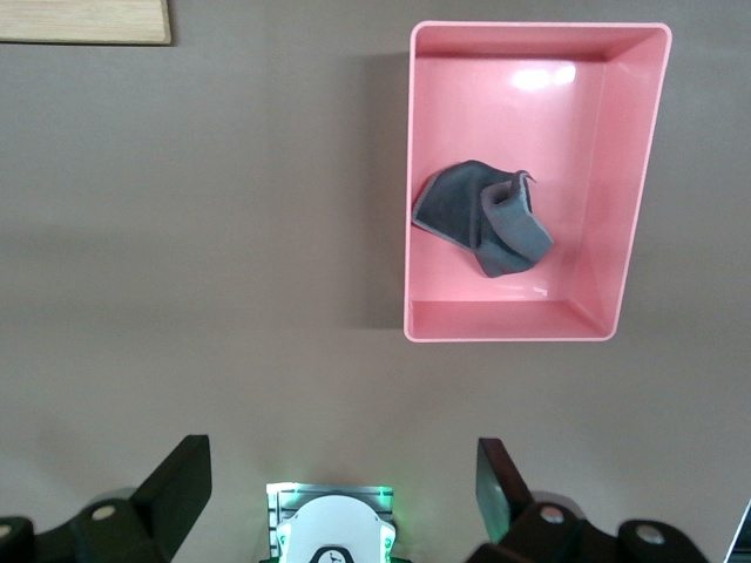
Q: Give me the width of the grey cloth seen at 473,204, please.
Options: 26.9 centimeters | 16.0 centimeters
A: 16.0 centimeters
Q: How far are the grey cloth seen at 473,204 and the pink rectangular plastic bin seen at 554,100 from each other?
Options: 31.3 centimeters | 15.0 centimeters
A: 15.0 centimeters
Q: Ignore everything else; how wide is the pink rectangular plastic bin seen at 554,100?
Options: 44.6 centimeters | 25.2 centimeters
A: 25.2 centimeters
Q: Estimate how far from the lens the pink rectangular plastic bin seen at 554,100 is.
Options: 52.3 centimeters | 107.5 centimeters | 220.9 centimeters
A: 52.3 centimeters
